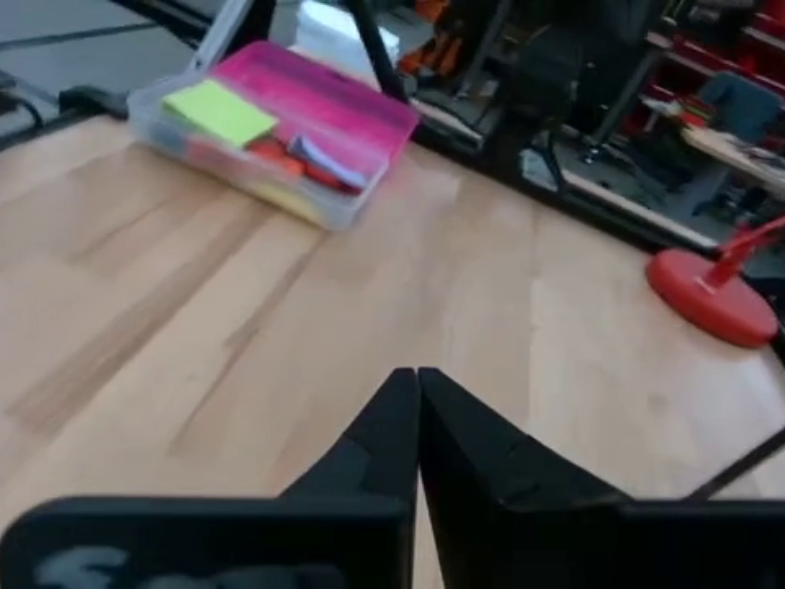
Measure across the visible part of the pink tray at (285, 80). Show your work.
True size ~ 21.5 cm
Edge pixels: (230, 57), (409, 135)
Apparent size = sqrt((409 - 230)**2 + (135 - 57)**2) = 195 px
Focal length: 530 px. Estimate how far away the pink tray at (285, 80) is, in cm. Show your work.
Distance from the camera = focal length * true size / apparent size = 530 * 21.5 / 195 = 58.4 cm
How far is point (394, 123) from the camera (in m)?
0.611
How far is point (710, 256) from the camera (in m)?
0.703
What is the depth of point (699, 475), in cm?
37.5
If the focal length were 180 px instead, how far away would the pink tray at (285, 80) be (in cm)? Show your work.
Distance from the camera = focal length * true size / apparent size = 180 * 21.5 / 195 = 19.8 cm
